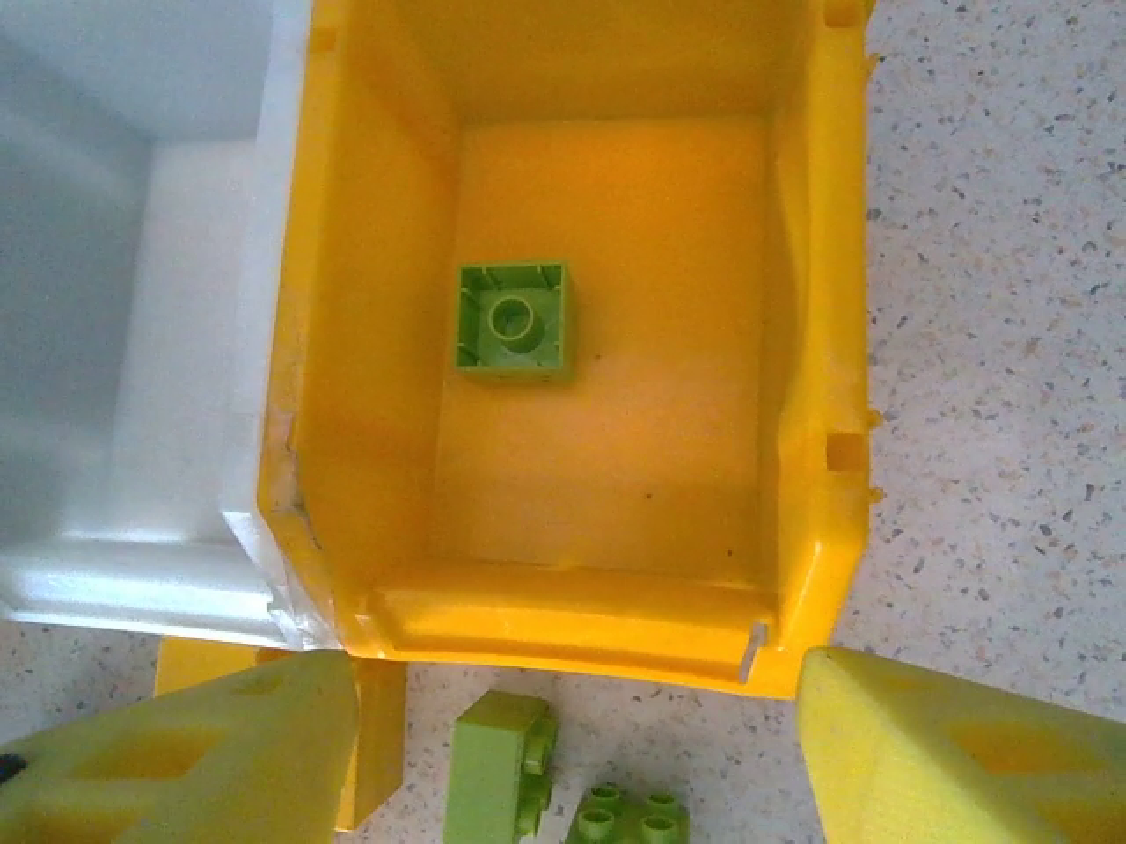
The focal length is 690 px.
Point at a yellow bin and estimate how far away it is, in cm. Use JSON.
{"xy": [646, 514], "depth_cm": 20.5}
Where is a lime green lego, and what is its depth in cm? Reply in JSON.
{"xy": [607, 818], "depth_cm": 17.9}
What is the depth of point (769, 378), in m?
0.188
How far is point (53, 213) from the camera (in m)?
0.217
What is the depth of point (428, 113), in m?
0.199
